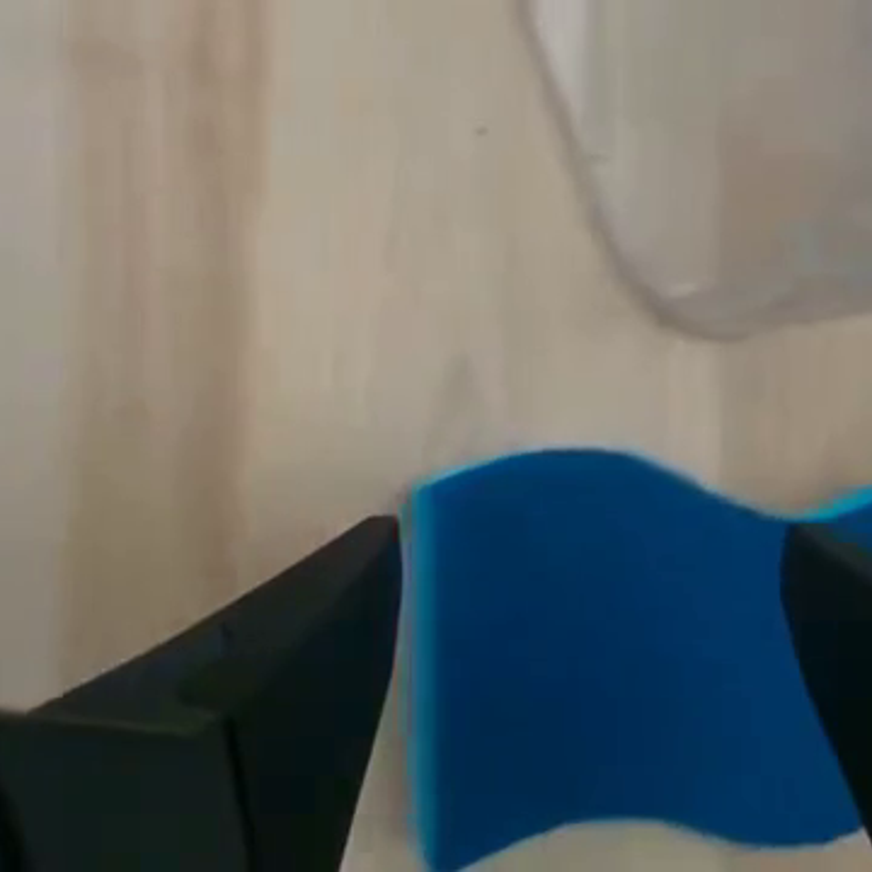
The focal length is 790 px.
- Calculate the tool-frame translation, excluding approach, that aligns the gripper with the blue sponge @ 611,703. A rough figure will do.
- right: 6 mm / down: 46 mm
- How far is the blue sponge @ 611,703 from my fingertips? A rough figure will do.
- approx 53 mm
